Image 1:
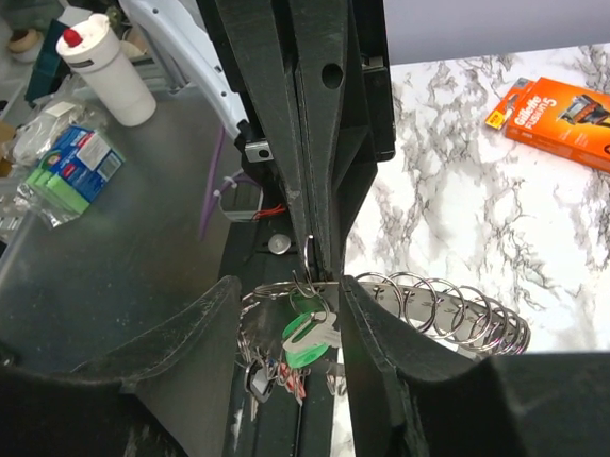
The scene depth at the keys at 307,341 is 0.177 meters.
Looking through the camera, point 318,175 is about 0.160 meters away.
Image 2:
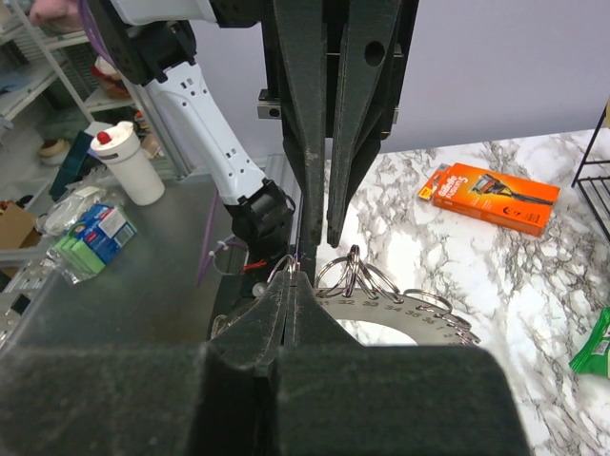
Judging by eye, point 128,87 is 0.731 meters from the camera.
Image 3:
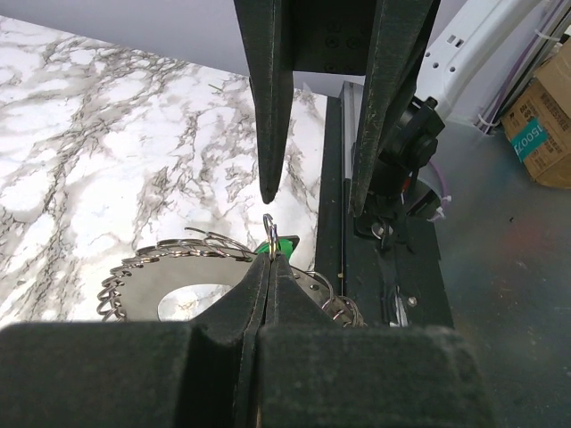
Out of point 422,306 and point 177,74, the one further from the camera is point 177,74.
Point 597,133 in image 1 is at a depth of 0.509 meters.
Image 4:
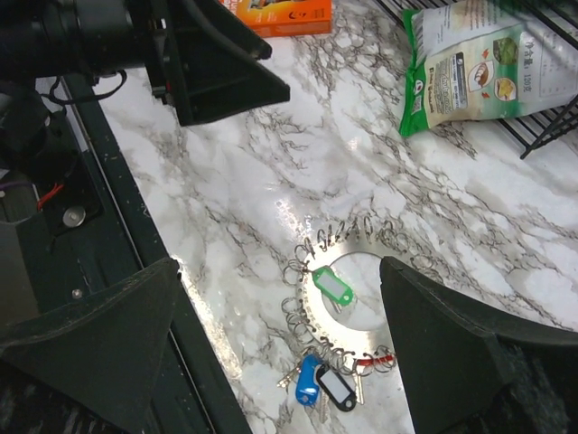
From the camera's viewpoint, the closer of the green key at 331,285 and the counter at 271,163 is the green key.
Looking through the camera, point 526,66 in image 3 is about 0.615 meters away.
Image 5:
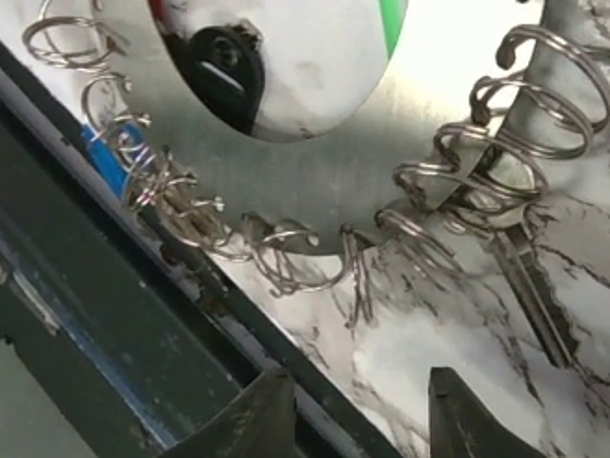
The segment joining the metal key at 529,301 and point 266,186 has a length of 0.070 meters.
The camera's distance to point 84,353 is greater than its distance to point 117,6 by 0.104 meters.
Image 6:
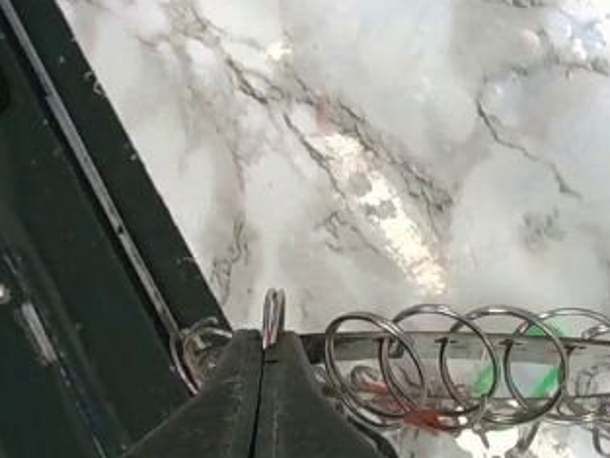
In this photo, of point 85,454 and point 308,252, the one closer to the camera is point 308,252.
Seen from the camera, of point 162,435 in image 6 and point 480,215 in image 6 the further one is point 480,215 in image 6.
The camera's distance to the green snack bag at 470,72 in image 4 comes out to 0.381 meters.
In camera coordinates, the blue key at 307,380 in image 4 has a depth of 0.351 meters.
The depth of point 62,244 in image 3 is 0.354 meters.
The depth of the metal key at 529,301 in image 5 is 0.143 meters.
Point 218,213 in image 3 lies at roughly 0.423 meters from the camera.
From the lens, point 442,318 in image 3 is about 0.384 meters away.
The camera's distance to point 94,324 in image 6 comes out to 0.392 meters.
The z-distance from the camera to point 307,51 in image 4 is 0.525 meters.
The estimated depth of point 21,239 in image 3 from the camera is 0.348 meters.
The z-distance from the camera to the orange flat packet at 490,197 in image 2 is 0.624 meters.
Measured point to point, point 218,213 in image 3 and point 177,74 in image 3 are 0.337 meters apart.
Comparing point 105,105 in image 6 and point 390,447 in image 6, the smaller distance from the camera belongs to point 390,447 in image 6.
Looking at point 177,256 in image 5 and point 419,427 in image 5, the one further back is point 177,256 in image 5.
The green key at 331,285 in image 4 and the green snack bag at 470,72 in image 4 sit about 0.276 meters from each other.
